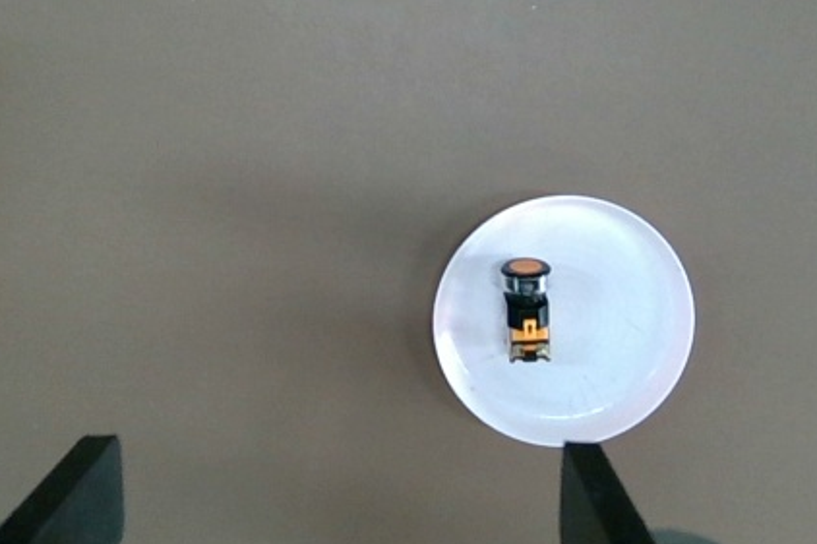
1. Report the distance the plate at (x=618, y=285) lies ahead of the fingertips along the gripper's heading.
around 37.3 centimetres
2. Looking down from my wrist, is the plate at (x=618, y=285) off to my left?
no
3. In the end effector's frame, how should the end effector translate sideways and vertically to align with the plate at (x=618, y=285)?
17.4 centimetres right, then 5.5 centimetres down
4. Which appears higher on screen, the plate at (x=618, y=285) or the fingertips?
the plate at (x=618, y=285)
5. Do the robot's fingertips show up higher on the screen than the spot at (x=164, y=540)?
yes
